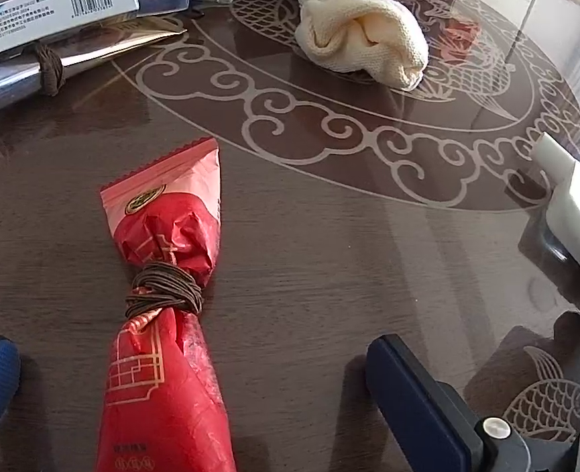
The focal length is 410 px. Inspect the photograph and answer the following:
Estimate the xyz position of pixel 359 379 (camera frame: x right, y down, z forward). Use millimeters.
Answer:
(22, 43, 119)

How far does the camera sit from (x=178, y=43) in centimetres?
19.6

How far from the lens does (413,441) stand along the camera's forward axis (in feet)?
0.289

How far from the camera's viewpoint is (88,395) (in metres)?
0.099

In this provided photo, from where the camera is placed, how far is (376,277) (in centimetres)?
14.0

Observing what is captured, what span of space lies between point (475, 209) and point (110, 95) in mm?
169

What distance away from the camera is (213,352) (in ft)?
0.377

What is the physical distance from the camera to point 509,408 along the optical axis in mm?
122

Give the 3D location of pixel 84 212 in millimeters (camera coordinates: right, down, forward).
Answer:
(-71, -8, 130)

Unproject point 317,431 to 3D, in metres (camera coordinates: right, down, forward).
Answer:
(0.010, 0.055, 0.108)

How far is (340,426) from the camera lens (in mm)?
110

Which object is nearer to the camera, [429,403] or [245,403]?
[429,403]

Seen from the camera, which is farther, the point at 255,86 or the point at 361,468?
the point at 255,86

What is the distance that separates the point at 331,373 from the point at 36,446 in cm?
8.8

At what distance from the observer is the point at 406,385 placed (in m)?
0.095

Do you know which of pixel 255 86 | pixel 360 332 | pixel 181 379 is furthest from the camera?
pixel 255 86

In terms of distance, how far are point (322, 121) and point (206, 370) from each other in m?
0.125

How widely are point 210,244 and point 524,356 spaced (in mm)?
123

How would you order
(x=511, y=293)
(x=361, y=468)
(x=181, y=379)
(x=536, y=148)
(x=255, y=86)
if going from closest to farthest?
(x=181, y=379)
(x=361, y=468)
(x=511, y=293)
(x=255, y=86)
(x=536, y=148)

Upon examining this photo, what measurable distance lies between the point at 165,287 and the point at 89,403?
0.136 ft

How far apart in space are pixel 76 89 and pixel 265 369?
0.149m

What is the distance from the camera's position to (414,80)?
0.614 feet

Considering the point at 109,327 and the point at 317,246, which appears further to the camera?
the point at 317,246
